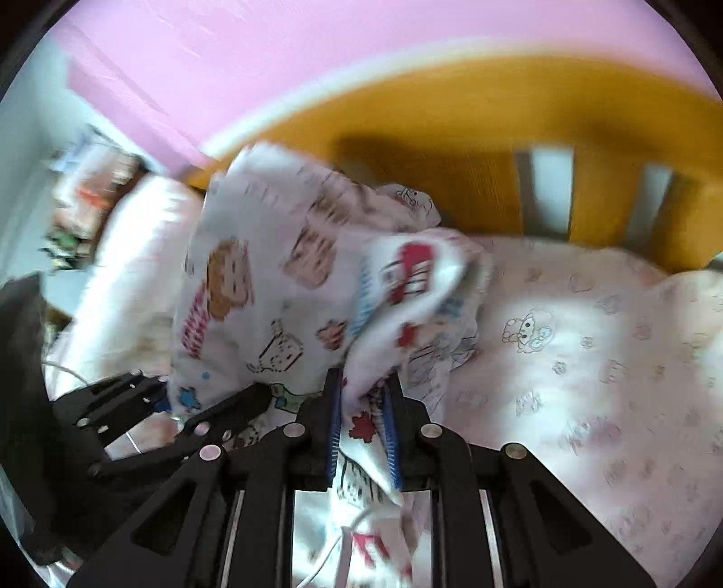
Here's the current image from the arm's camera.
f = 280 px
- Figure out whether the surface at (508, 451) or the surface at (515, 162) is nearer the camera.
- The surface at (508, 451)
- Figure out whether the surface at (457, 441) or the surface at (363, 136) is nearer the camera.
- The surface at (457, 441)
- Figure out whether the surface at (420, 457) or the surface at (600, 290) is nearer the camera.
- The surface at (420, 457)
